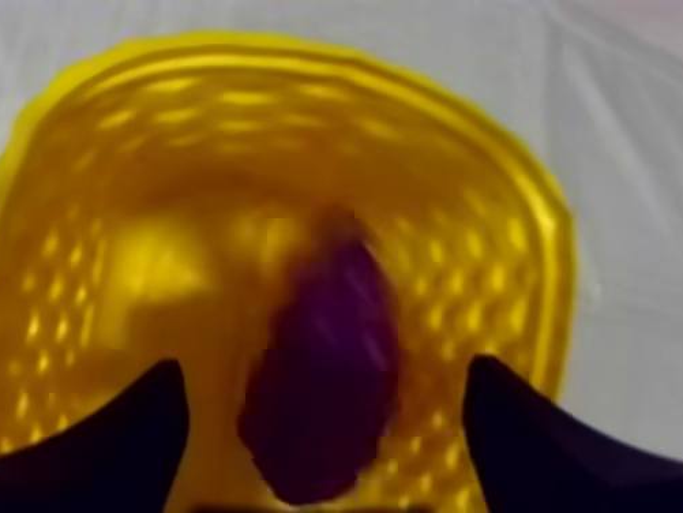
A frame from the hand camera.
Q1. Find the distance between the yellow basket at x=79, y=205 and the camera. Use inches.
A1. 6.6 inches

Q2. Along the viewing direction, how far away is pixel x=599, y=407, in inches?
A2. 11.0 inches

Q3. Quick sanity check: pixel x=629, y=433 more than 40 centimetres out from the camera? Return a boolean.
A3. False

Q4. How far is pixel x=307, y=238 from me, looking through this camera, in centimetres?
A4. 23.6 centimetres

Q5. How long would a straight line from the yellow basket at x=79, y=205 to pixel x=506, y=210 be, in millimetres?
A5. 149 millimetres

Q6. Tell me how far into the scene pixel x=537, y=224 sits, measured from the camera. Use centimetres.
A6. 17.0 centimetres

